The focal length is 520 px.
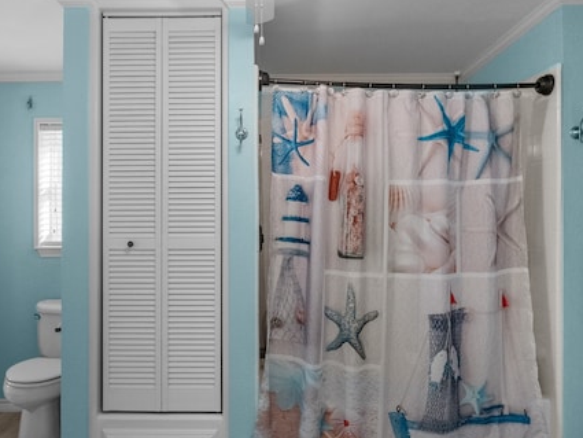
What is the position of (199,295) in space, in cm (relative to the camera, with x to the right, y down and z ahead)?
(-46, 38, 253)

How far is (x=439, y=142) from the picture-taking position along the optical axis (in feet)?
8.49

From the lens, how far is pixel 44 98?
3.65 meters

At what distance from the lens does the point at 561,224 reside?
8.68 ft

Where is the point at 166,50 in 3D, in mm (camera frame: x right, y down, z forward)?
(-619, -829, 2570)

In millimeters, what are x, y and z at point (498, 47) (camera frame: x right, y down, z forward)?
(1247, -1034, 3305)

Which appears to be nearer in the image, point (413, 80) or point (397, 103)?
point (397, 103)

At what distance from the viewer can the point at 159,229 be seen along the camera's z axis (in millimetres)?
2526

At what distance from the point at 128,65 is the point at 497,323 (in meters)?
2.20

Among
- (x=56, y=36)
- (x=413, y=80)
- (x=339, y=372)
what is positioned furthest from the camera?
(x=413, y=80)

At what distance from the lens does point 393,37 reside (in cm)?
320

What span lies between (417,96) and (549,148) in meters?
0.73

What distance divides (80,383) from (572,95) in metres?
2.78

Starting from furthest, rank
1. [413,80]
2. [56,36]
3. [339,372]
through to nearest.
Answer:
[413,80], [56,36], [339,372]

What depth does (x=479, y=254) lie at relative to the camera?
2.58m

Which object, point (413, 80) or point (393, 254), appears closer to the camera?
point (393, 254)

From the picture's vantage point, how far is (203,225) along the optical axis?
2.54 m

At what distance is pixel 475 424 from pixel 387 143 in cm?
144

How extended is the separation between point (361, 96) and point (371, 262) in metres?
0.81

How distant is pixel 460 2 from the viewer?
274cm

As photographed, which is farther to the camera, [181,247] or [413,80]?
[413,80]

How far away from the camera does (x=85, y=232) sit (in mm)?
2468

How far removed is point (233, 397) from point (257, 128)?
4.33 ft
